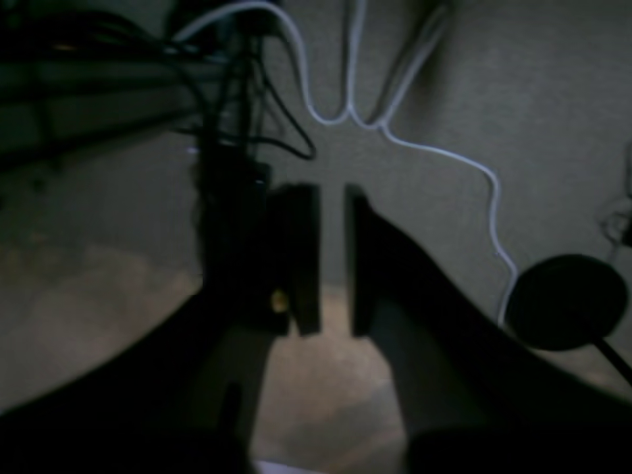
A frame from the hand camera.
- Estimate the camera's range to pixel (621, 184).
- 56.2 cm
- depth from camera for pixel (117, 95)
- 25.2 cm
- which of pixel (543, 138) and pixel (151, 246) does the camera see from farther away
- pixel (151, 246)
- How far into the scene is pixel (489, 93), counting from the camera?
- 52.5 cm
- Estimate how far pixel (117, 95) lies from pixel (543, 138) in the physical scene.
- 57.3 cm
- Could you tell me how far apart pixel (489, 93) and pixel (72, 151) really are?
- 53.2 cm
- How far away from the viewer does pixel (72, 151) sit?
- 21.4 cm
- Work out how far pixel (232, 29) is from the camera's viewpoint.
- 51.8 cm
